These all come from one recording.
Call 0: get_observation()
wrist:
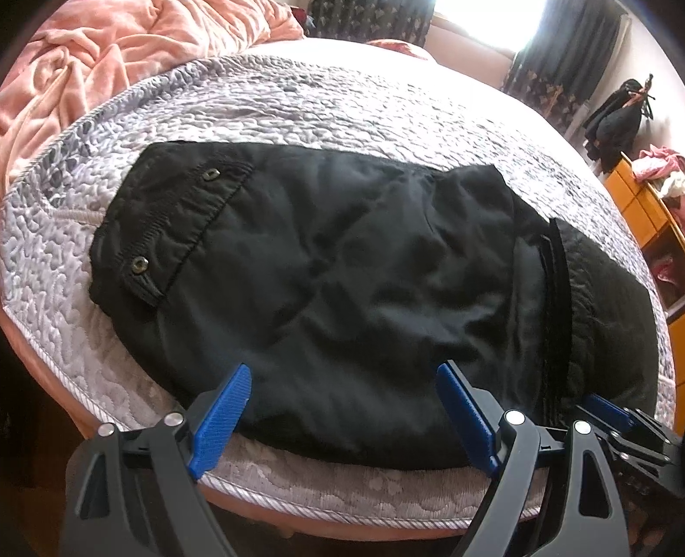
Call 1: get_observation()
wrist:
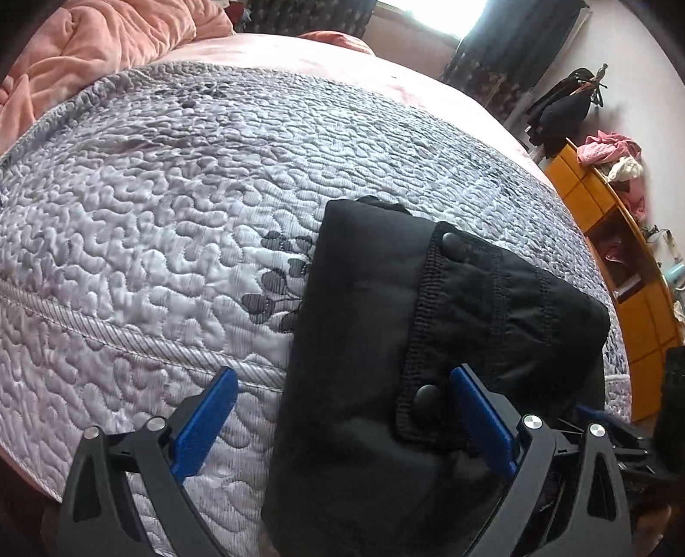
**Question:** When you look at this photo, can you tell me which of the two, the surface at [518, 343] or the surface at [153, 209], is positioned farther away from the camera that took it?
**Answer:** the surface at [153, 209]

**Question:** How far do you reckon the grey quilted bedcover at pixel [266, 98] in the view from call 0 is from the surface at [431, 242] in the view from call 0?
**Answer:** roughly 339 mm

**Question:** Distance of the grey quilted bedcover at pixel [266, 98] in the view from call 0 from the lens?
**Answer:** roughly 327 mm

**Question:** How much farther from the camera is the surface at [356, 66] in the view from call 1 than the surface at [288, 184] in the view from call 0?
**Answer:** 481 mm

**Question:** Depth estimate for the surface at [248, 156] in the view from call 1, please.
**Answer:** roughly 261 mm

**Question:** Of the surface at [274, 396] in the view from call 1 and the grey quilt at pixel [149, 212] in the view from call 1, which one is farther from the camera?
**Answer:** the grey quilt at pixel [149, 212] in the view from call 1

